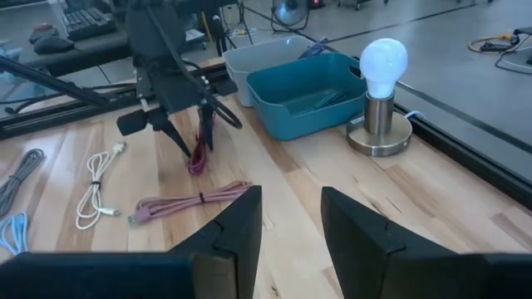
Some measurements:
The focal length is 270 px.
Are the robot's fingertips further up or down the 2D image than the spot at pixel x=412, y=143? down
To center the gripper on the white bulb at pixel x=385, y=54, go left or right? right
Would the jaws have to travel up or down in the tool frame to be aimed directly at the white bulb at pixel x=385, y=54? up
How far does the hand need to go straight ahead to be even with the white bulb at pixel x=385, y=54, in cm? 26.1
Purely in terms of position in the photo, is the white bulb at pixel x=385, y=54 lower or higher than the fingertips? higher
